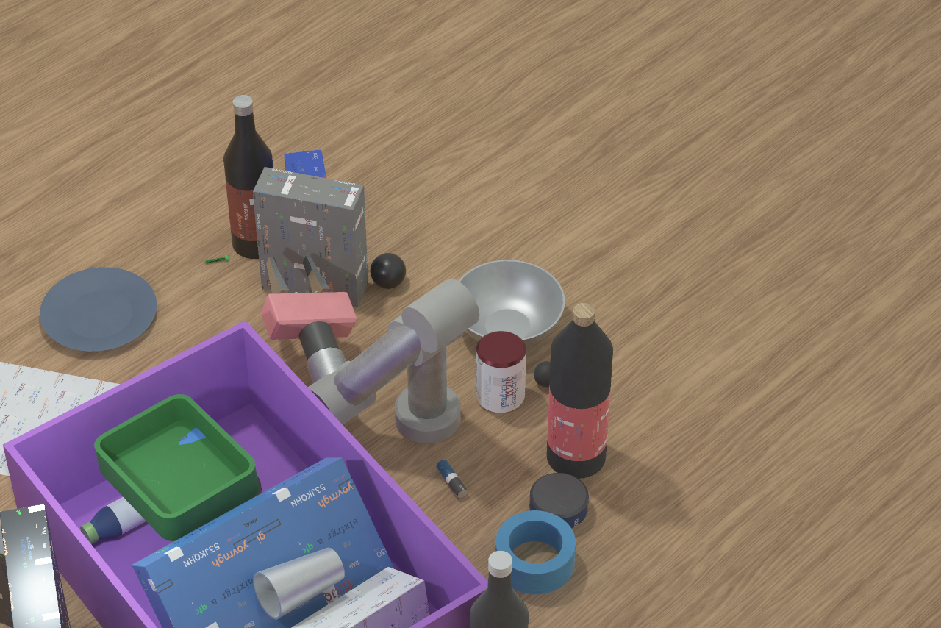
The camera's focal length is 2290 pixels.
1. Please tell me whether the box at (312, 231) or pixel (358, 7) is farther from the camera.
pixel (358, 7)
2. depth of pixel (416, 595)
3.12 m
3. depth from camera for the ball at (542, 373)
3.46 m
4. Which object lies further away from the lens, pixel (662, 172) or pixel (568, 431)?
pixel (662, 172)
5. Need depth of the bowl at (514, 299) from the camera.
3.60 m
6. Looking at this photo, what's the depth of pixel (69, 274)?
3.65 m
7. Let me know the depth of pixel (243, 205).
3.59 m
